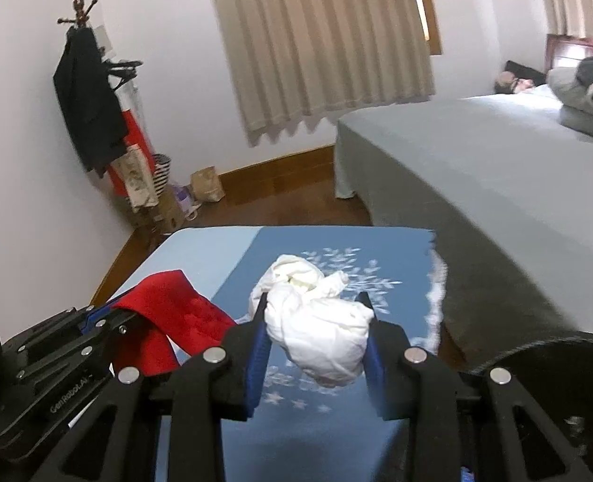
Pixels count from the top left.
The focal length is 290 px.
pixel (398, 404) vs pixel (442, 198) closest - pixel (398, 404)
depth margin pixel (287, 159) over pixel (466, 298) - 1570 millimetres
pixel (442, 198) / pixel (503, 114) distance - 970 millimetres
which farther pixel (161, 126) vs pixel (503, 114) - pixel (161, 126)
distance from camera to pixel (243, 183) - 2261 millimetres
